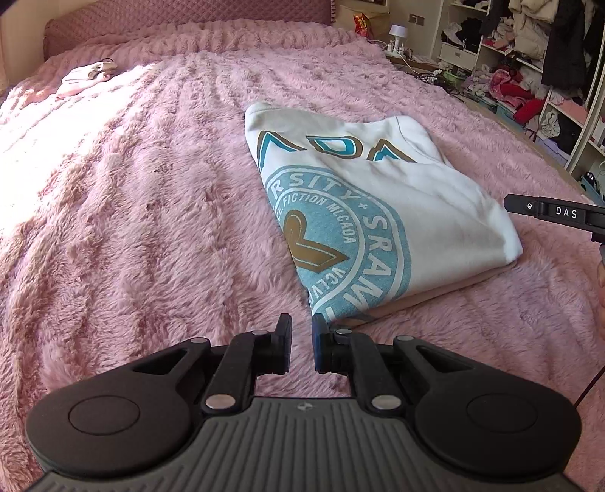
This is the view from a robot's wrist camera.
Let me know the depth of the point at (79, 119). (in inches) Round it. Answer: About 19 inches from the camera.
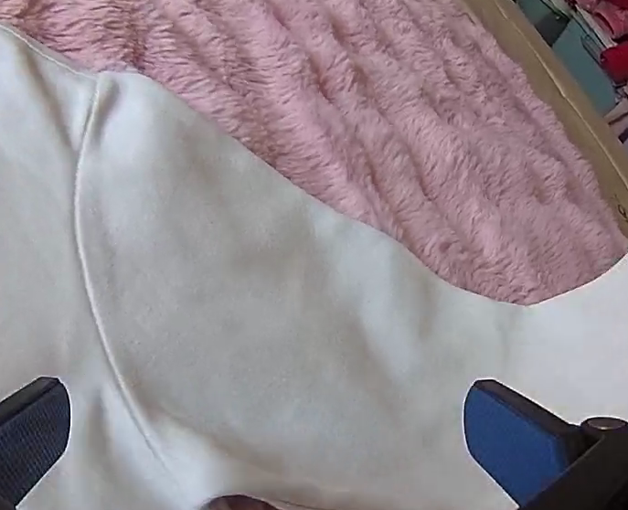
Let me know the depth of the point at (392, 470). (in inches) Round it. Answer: About 11 inches from the camera.
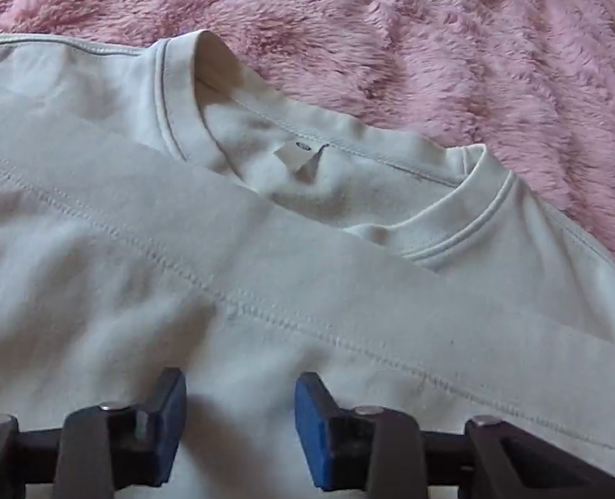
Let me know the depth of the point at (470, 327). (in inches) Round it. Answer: About 8 inches from the camera.
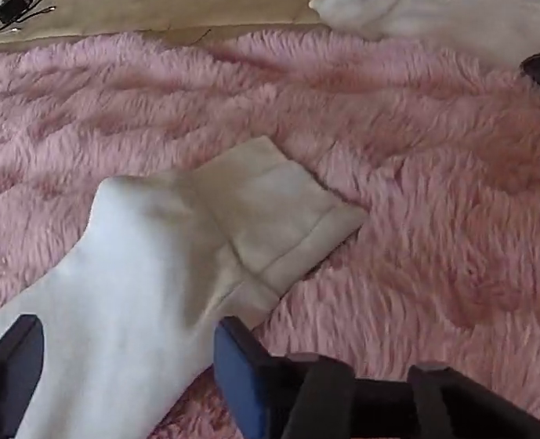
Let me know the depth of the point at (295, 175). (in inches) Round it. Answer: About 12 inches from the camera.
